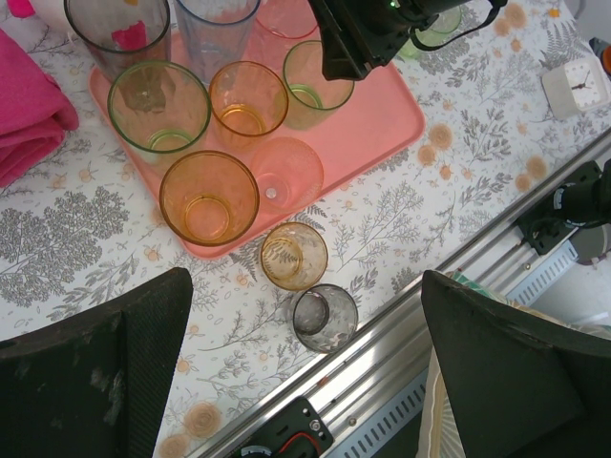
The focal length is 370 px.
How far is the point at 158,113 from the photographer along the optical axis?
0.39 metres

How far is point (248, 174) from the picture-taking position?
329 mm

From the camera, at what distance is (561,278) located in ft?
1.94

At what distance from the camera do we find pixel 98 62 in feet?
1.12

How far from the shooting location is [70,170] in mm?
419

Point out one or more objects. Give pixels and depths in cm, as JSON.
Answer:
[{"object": "short amber tumbler", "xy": [295, 256], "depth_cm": 47.3}, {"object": "wide amber tumbler", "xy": [208, 198], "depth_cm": 44.6}, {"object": "tall grey tumbler", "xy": [117, 24], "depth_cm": 39.5}, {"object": "salmon-pink tray", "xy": [381, 124], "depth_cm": 52.9}, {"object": "short grey tumbler", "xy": [326, 318], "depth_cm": 45.4}]

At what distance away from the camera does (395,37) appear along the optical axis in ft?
1.18

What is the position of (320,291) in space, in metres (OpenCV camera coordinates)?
(0.021, 0.070, 0.425)

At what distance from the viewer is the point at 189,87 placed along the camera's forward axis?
13.42 inches

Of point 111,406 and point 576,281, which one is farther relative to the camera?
point 576,281

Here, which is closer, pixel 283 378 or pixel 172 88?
pixel 172 88

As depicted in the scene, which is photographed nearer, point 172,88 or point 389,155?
point 172,88

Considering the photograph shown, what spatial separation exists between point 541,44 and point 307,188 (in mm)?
518

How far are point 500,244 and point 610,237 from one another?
0.21 metres

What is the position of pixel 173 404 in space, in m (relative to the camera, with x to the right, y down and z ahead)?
(-0.145, 0.197, 0.418)

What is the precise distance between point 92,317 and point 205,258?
0.35 metres

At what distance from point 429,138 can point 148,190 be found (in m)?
0.40

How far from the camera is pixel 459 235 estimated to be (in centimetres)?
54.5
